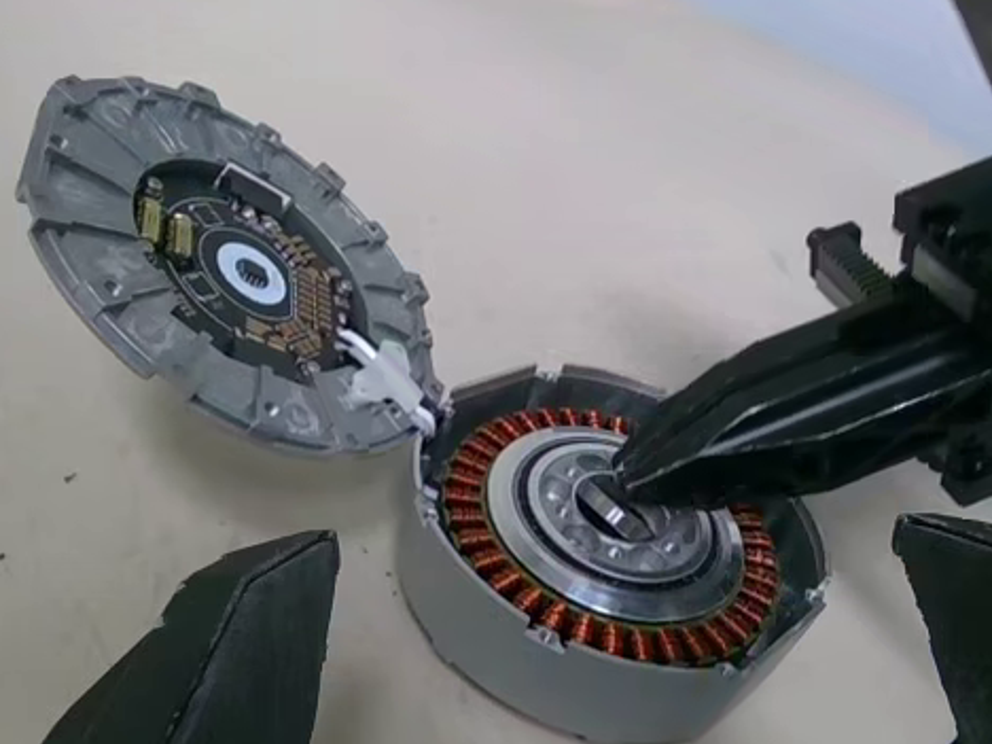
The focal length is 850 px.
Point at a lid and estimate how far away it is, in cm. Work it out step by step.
Position in the image: (213, 255)
Opposite edges: (30, 145), (439, 393)
Size in pixels = √((439 − 30)² + (393 − 145)²) = 478 px
True size ≈ 8.2 cm
Distance = focal length × true size ÷ size in pixels = 850 × 8.2 ÷ 478 = 14.6 cm
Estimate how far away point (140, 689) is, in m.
0.066
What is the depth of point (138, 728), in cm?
6.2
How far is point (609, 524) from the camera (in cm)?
16.4
